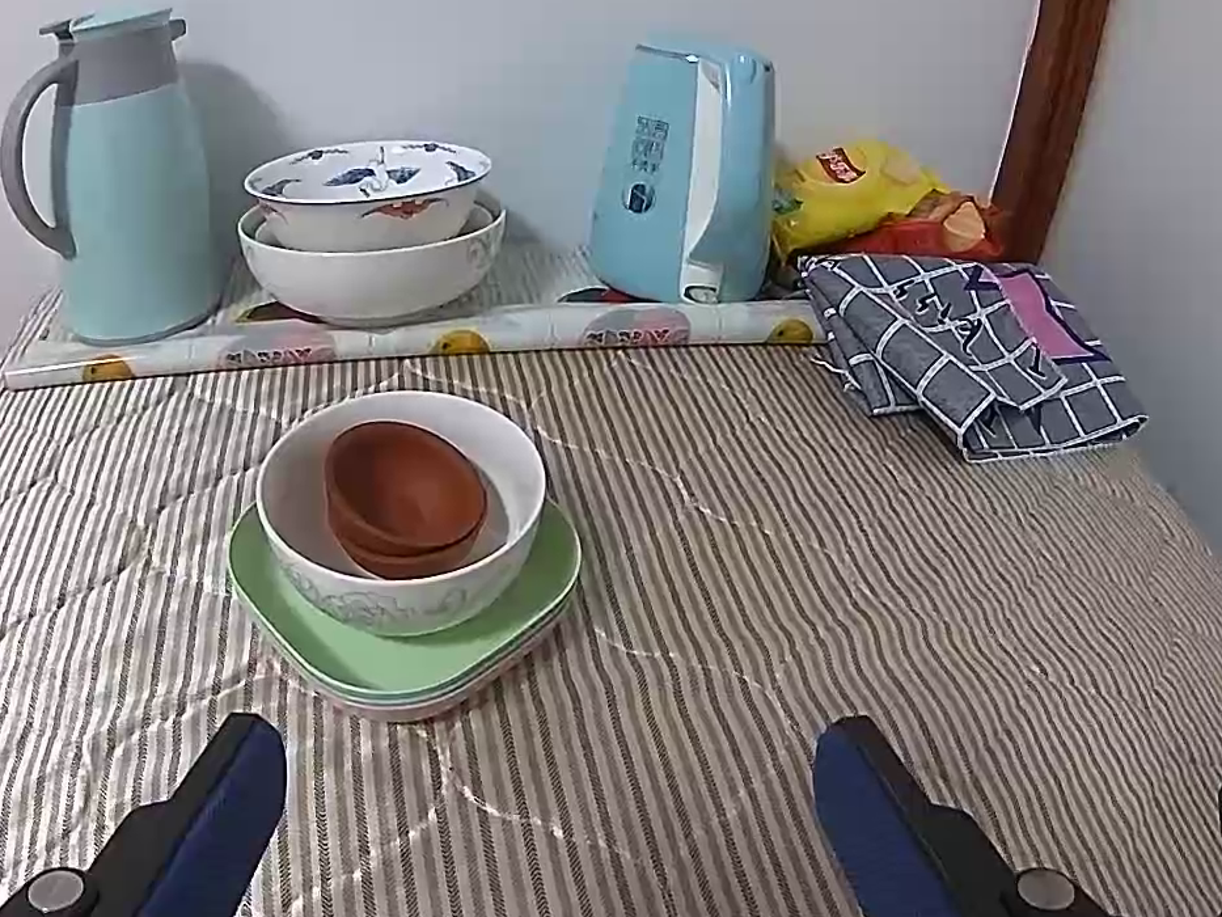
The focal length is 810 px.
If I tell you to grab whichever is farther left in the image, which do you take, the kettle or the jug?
the jug
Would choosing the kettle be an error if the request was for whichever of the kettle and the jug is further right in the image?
no
